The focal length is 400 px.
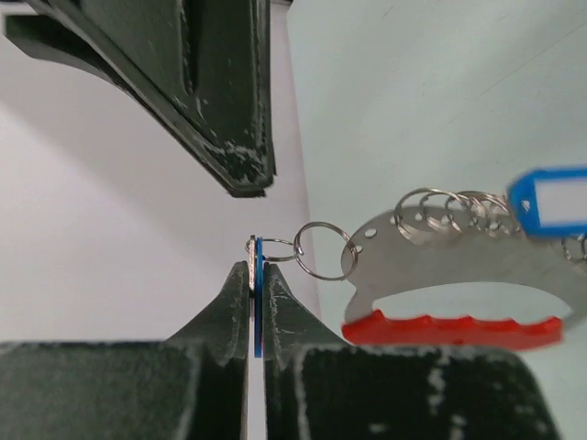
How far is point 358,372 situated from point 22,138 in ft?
2.517

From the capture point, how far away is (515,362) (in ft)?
0.117

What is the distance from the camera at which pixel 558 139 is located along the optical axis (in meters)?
0.354

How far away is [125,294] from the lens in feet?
2.103

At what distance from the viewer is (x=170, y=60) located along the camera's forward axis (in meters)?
0.115

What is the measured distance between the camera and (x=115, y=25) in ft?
0.363

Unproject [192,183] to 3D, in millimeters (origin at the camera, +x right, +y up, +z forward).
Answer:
(-189, 67, 722)

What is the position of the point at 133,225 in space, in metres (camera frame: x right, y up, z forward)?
(-0.280, -0.009, 0.668)

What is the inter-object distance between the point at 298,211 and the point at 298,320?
2.306ft

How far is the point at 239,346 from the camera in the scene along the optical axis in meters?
0.073

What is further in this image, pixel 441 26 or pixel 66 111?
pixel 66 111

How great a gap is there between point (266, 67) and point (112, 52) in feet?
0.151

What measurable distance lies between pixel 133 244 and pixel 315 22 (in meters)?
0.533

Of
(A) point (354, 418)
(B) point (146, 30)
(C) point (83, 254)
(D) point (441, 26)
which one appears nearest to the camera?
(A) point (354, 418)

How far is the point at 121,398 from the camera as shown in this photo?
0.101ft

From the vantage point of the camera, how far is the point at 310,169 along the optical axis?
30.94 inches

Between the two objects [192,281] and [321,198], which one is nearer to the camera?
[192,281]

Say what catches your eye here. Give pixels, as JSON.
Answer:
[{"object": "red plastic grip", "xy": [450, 326]}, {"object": "blue tag", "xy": [582, 201]}, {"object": "keyring", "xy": [459, 261]}, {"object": "thin blue-tagged key", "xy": [255, 259]}, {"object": "small split ring", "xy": [325, 250]}]
